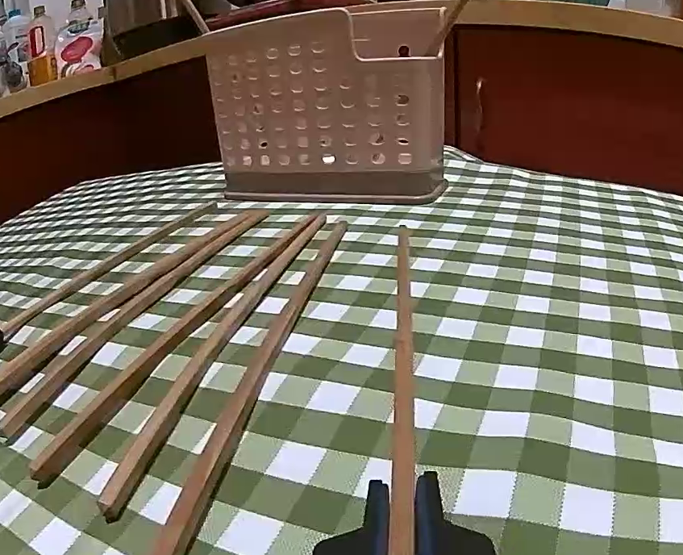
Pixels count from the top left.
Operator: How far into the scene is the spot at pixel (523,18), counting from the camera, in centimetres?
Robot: 55.9
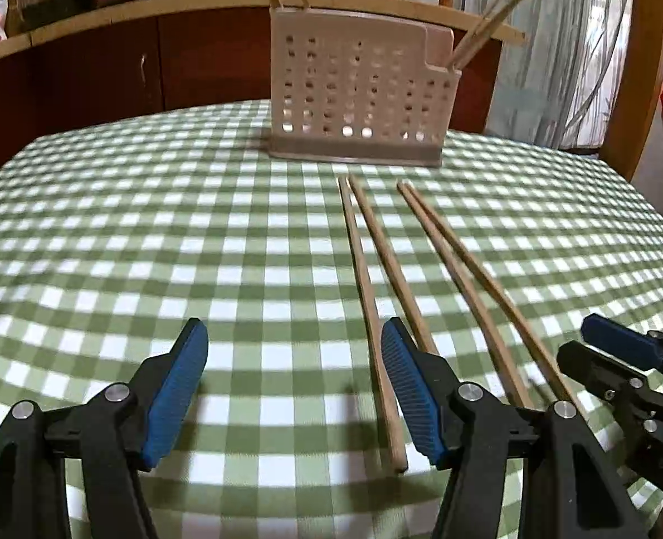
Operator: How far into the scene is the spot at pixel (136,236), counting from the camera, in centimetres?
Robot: 21.4
